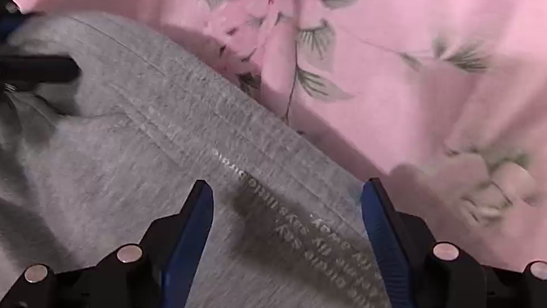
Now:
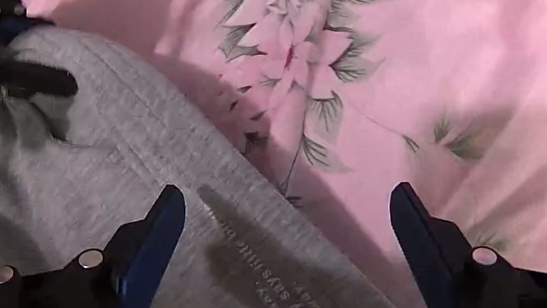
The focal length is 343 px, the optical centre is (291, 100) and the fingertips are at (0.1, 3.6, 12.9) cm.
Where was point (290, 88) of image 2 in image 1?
[277, 21]
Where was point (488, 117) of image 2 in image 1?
[487, 27]
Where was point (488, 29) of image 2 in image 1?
out of view
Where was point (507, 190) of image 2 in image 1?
[519, 102]
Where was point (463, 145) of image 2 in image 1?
[466, 57]
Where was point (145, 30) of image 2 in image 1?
out of view
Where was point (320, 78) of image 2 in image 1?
[307, 8]
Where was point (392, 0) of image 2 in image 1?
out of view
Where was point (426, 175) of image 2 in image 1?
[432, 92]
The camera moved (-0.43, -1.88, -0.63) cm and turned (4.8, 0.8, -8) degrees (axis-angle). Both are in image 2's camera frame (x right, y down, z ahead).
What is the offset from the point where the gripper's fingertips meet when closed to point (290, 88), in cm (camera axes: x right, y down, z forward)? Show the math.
Match in image 1: (277, 21)
Lens distortion: small
Without the rotation = (277, 21) rotated by (-4.8, -0.8, 8) degrees = (281, 49)
Disparity in y = 49 - 88 = -39 px
Pixels from centre = 49 - 100 = -51 px
Depth = (focal length × move down - pixels from centre × move ahead) / disparity = (343 × (-1.88) - (-51) × (-0.63)) / (-39) = (-644.84 - 32.13) / (-39) = -676.97 / (-39) = 17.4 cm
Right of the camera = (x - centre x) × depth / focal length = (290 - 291) × 17.4 / 343 = -0.1 cm
Down from the camera = (y - centre y) × depth / focal length = (88 - 100) × 17.4 / 343 = -0.6 cm
Offset = (right, down, depth) - fingertips = (-0.1, -0.6, 17.4) - (0.1, 3.6, 12.9) = (-0.2, -4.2, 4.5) cm
Between the fingers? no
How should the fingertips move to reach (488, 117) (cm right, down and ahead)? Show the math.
Match in image 1: (487, 27)
Lens distortion: too large to triangulate
Depth ≈ 15.7 cm
Right of the camera ≈ 10.3 cm
Down from the camera ≈ 0.9 cm
Offset = (right, down, depth) - fingertips = (10.3, 0.9, 15.7) - (0.1, 3.6, 12.9) = (10.2, -2.7, 2.8) cm
Between the fingers? no
